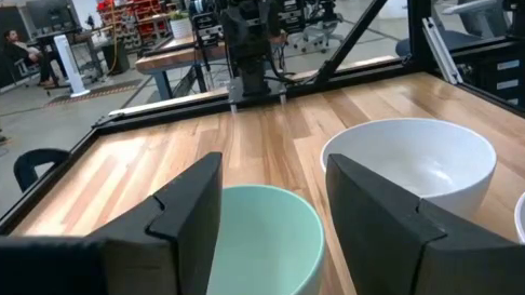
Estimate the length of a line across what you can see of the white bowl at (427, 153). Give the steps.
Real size ≈ 14.9 cm
Edge pixels: (341, 131), (490, 181)
Size in the image = sqrt((490 - 341)^2 + (181 - 131)^2) = 157 px
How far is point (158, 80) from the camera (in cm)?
178.5
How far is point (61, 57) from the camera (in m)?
4.743
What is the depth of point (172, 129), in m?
0.737
